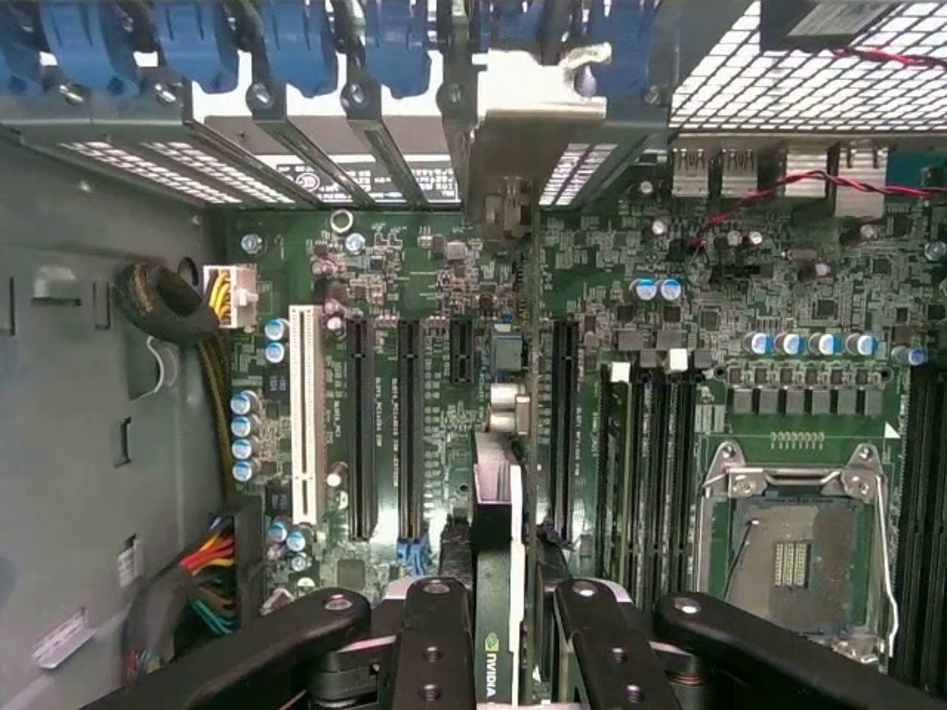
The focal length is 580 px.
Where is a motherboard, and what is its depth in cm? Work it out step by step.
Location: (702, 400)
Edges: (237, 399), (908, 433)
Apparent size = √((908 − 237)² + (433 − 399)²) = 672 px
True size ≈ 27.1 cm
Depth = focal length × true size ÷ apparent size = 580 × 27.1 ÷ 672 = 23.4 cm
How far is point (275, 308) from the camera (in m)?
0.235
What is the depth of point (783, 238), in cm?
22.8
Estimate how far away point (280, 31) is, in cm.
10.7
